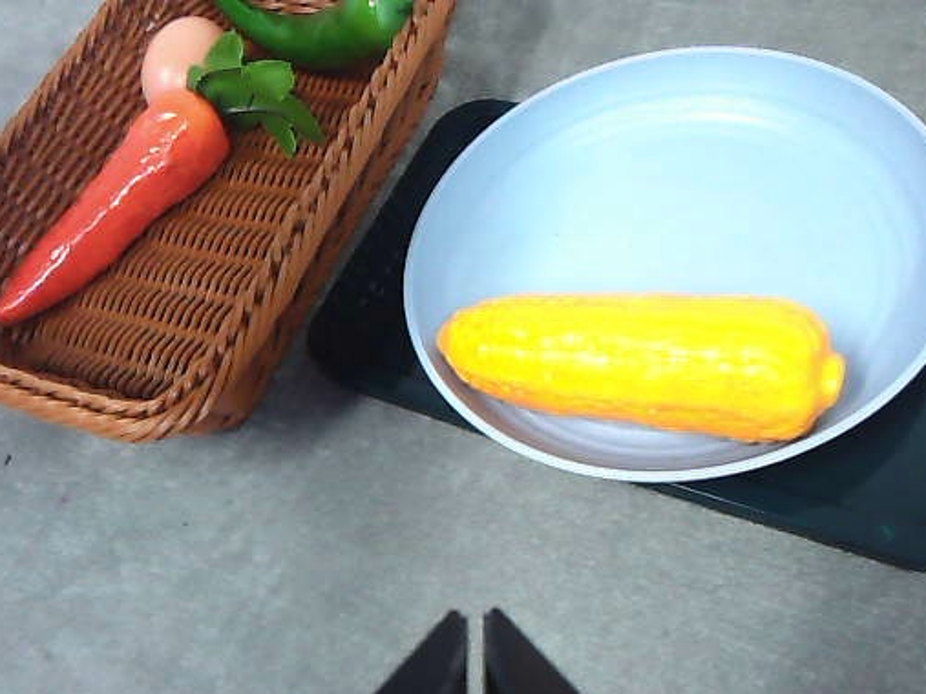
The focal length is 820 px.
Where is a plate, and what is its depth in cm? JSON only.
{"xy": [694, 128], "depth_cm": 34.7}
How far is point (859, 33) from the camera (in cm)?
36.7
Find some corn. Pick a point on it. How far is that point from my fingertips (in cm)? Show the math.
Where the fingertips would meet: at (477, 633), depth ≈ 12.3 cm
Corn: at (640, 366), depth ≈ 26.4 cm
Ahead = object depth - fingertip depth = 26.4 - 12.3 = 14.1 cm
Right of the fingertips ≈ 5.3 cm
Down from the fingertips ≈ -5.2 cm
Straight-line distance = √(ahead² + right² + down²) = √(14.1² + 5.3² + (-5.2)²) = 15.9 cm
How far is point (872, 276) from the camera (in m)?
0.29
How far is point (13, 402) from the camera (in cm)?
31.4
